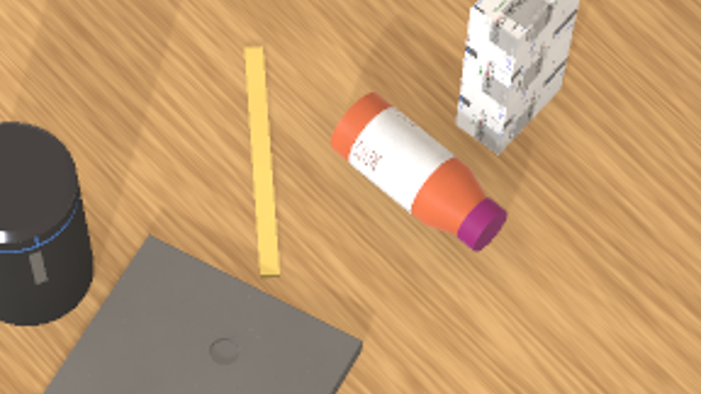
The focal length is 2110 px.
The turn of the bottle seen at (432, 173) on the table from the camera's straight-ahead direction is 49°.
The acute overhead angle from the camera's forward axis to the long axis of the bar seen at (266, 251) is 7°.
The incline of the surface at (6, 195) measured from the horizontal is 0°.
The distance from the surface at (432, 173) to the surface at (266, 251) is 11 cm.
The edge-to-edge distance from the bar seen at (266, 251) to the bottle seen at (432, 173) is 4 cm.
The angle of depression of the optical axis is 61°.
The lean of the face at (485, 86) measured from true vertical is 0°.
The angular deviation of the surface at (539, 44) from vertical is 0°.
